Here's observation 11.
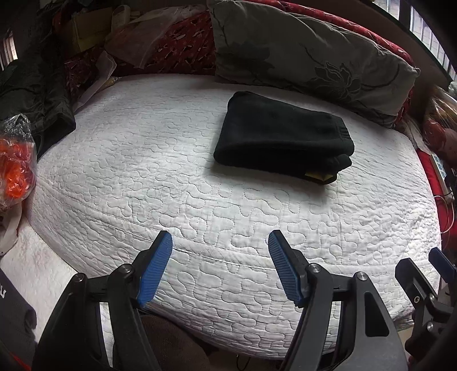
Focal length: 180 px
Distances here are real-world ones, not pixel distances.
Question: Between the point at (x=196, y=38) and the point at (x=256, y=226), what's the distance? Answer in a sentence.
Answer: My estimate is 23.3 inches.

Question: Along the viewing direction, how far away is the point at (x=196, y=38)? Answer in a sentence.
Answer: I'd say 16.7 inches.

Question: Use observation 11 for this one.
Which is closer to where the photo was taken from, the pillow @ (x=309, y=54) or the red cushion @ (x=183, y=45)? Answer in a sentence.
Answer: The pillow sits closer.

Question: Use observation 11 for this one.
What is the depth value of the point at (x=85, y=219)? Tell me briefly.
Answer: 8.3 inches, roughly.

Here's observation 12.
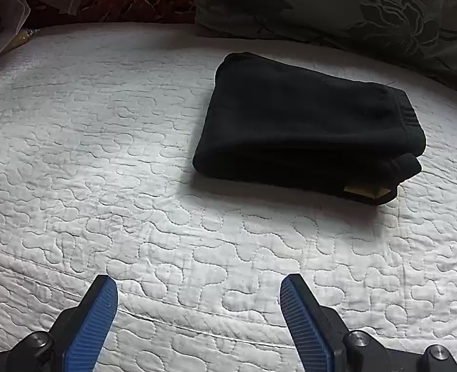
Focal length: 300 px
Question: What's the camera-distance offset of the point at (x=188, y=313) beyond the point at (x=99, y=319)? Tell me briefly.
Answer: Just about 4.3 inches.

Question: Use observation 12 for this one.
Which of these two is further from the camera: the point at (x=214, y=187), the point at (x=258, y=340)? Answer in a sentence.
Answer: I'd go with the point at (x=214, y=187).

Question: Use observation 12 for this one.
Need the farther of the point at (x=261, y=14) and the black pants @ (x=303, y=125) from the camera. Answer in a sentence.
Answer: The point at (x=261, y=14) is deeper.

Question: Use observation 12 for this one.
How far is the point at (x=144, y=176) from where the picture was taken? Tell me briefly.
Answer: Maybe 10.5 inches.

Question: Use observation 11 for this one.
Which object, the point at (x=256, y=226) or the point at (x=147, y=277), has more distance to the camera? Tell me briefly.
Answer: The point at (x=256, y=226), by depth.

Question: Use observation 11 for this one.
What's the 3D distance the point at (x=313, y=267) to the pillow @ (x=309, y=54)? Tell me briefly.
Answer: Roughly 18.9 inches.

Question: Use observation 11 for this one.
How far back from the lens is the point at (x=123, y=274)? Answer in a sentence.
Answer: The camera is 2.6 inches from the point at (x=123, y=274).

